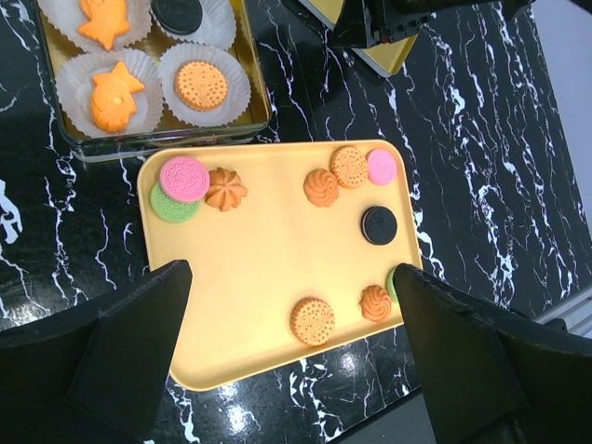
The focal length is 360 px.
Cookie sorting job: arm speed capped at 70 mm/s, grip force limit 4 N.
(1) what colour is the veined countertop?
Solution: black with white veins
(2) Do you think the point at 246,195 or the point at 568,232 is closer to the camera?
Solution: The point at 246,195.
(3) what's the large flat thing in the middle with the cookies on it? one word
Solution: tray
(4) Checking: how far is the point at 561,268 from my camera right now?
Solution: Depth: 59.5 centimetres.
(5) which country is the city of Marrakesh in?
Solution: Marrakesh is in Morocco.
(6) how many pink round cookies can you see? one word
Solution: two
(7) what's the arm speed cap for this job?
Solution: 70 mm/s
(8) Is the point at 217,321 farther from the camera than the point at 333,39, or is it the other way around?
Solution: The point at 333,39 is more distant.
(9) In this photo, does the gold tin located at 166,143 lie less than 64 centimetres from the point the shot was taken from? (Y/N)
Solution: Y
